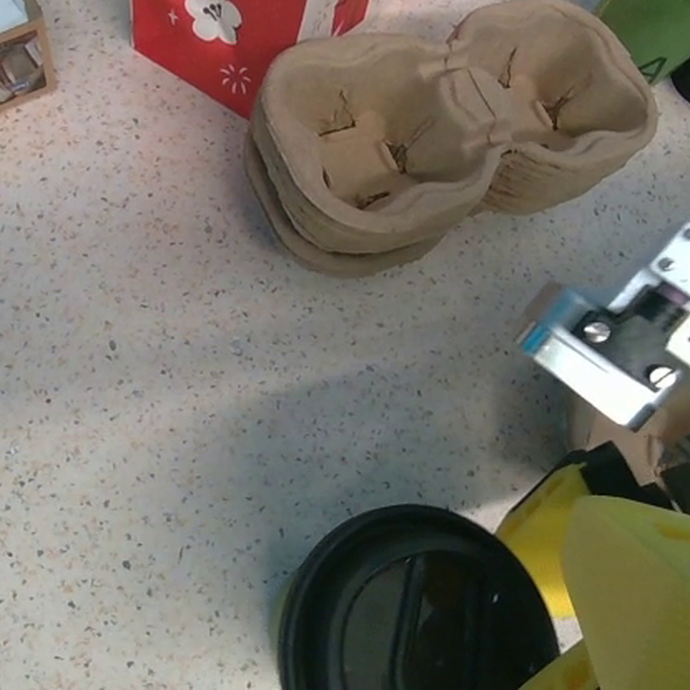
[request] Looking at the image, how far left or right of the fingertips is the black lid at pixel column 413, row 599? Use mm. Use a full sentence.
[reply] The lateral offset of the black lid at pixel column 413, row 599 from the gripper fingertips is 43 millimetres right.
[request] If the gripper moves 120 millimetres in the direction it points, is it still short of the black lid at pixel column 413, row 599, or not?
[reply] No.
